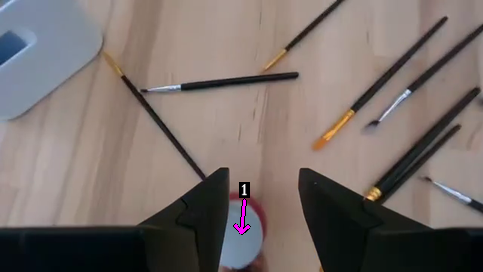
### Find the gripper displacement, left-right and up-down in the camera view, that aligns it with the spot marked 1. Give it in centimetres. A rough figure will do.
left: 1 / down: 3

